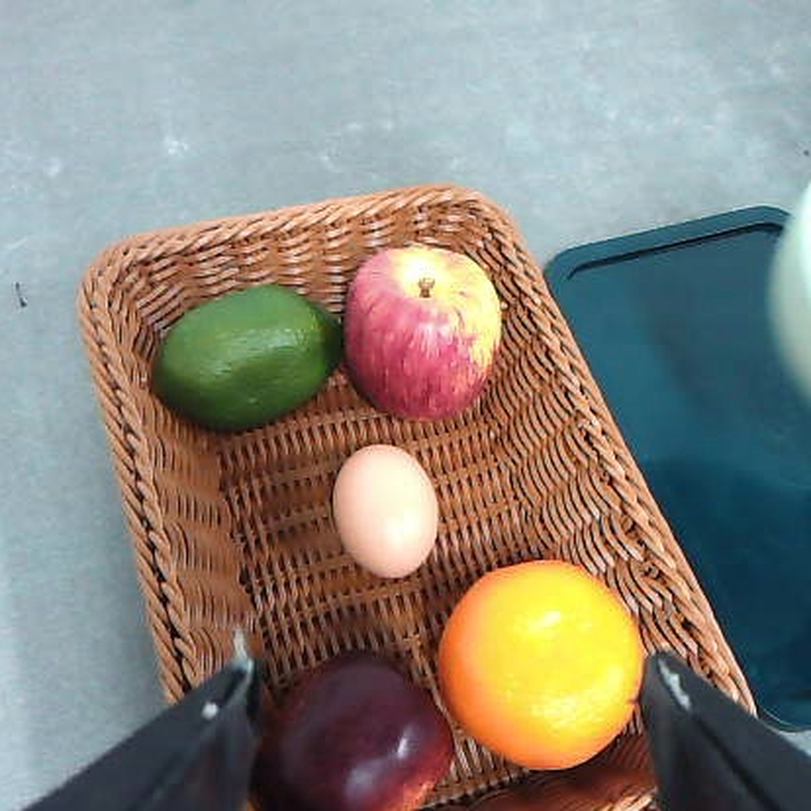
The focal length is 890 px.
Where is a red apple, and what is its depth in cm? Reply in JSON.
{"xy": [353, 755], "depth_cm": 29.7}
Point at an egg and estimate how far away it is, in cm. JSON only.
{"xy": [384, 508], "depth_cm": 36.1}
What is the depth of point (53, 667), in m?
0.368
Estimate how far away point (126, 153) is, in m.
0.500
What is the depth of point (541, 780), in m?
0.352
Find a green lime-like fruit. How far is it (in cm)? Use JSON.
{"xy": [245, 357], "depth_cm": 37.3}
